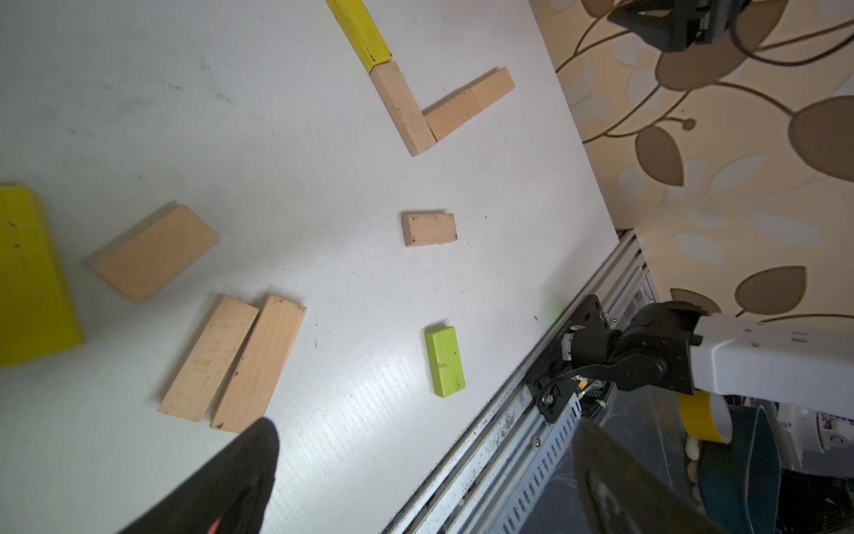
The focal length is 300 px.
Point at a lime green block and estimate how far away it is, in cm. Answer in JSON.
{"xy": [443, 349], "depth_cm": 29.4}
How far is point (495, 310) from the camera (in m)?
0.357
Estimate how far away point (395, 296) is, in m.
0.288
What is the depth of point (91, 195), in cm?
18.6
